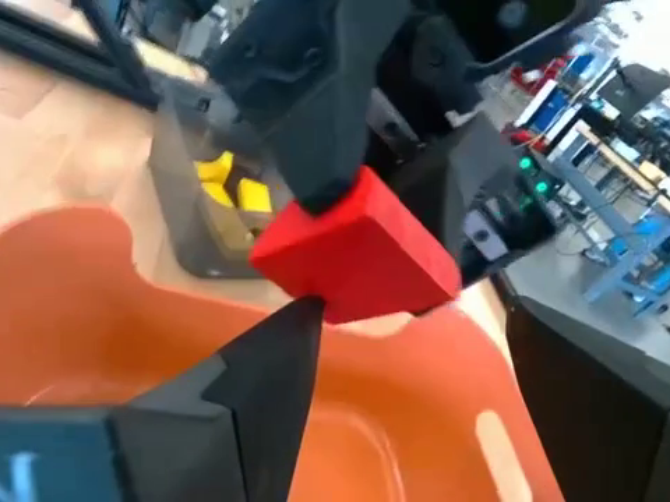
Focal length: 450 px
Could you work out the full three-part move from my fingertips to the orange tub at pixel [50, 328], in centimetres? Count right and up and forward as positive. -> -16.5, -5.8, 9.3
how far left or right do the fingers have to go to be in line with the yellow arched block at pixel [256, 190]
I need it in centimetres. Use signs: + is right. -> -12.4
Left of the end effector or right of it, where's the red block at pixel [358, 257]? -> left
